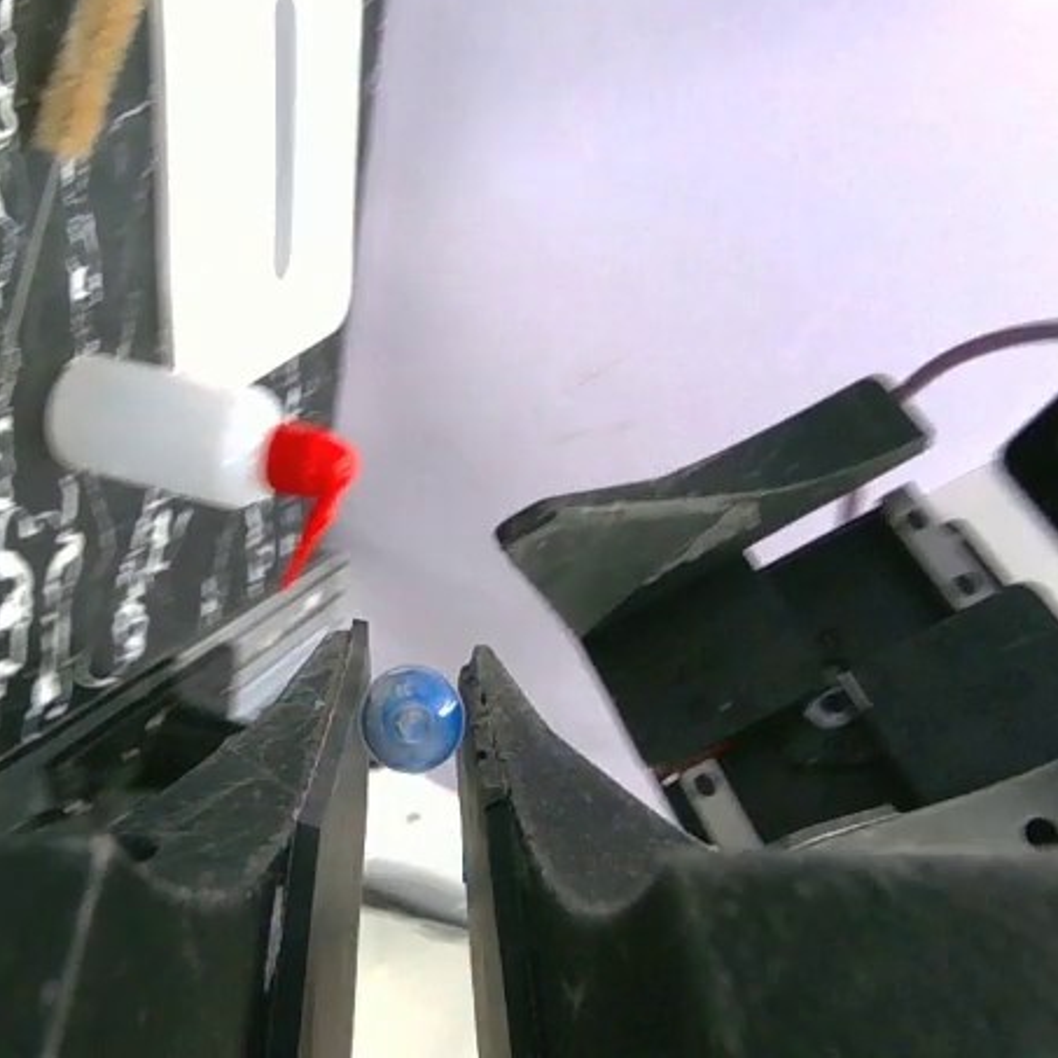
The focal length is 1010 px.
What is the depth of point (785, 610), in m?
0.25
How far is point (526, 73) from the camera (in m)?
0.75
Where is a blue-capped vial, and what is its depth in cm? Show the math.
Location: (412, 708)
Endpoints: (412, 666), (412, 771)
Size in the image = 771 - 666 = 105 px
True size ≈ 1.3 cm
Depth = focal length × true size / size in the image = 1010 × 1.3 / 105 = 12.5 cm
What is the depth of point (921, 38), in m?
0.67
